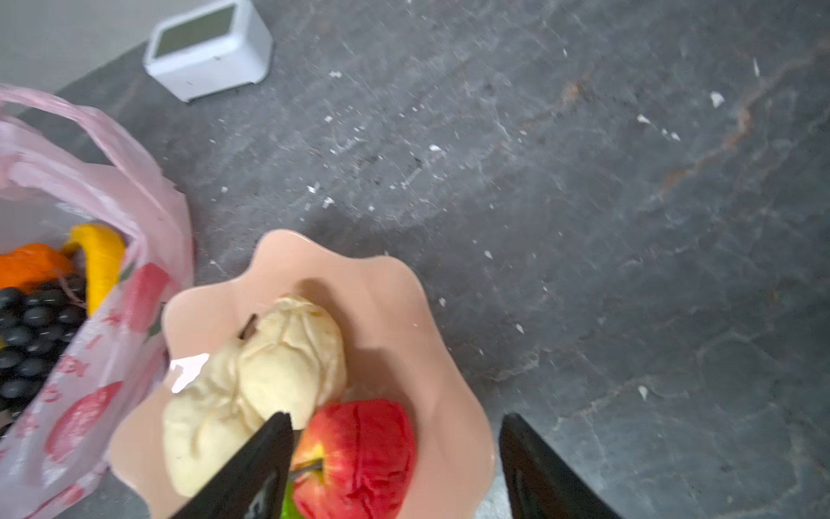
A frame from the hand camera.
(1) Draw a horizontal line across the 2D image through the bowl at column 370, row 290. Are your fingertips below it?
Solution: Yes.
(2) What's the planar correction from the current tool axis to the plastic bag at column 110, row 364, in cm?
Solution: Left by 21 centimetres / down by 8 centimetres.
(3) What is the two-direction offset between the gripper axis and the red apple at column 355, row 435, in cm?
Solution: Left by 2 centimetres / down by 6 centimetres.
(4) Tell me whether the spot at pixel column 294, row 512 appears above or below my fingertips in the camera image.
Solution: Below.
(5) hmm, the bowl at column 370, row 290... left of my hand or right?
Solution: Left.
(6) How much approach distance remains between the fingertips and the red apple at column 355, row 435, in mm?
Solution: About 40 millimetres.
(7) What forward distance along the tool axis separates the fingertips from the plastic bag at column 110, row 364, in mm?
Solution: About 103 millimetres.
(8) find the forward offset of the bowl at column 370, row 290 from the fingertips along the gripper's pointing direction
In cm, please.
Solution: About 11 centimetres.
